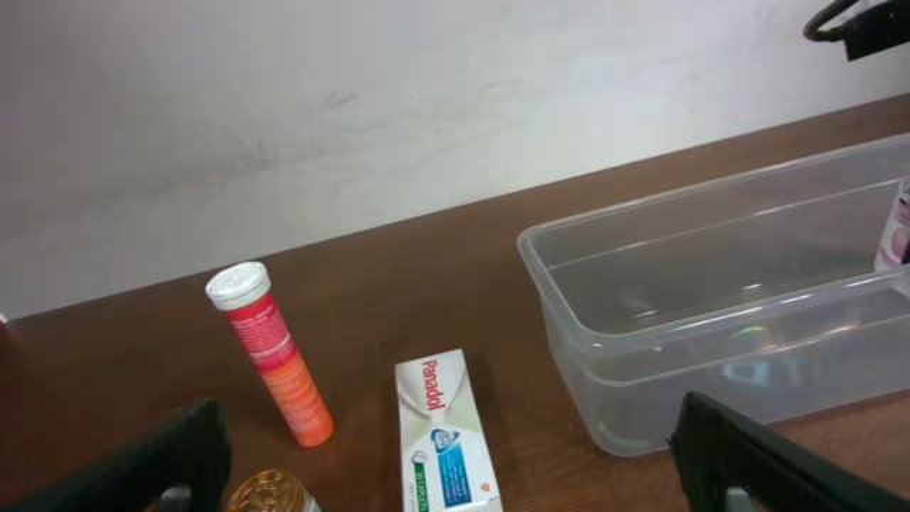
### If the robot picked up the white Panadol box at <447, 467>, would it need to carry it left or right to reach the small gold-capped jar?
left

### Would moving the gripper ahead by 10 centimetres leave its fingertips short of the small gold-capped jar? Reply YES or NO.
NO

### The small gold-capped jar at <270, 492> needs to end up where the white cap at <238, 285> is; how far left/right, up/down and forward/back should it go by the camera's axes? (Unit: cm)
left 2.6 centimetres / up 10.4 centimetres / forward 2.1 centimetres

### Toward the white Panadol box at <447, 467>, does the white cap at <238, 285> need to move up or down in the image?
down

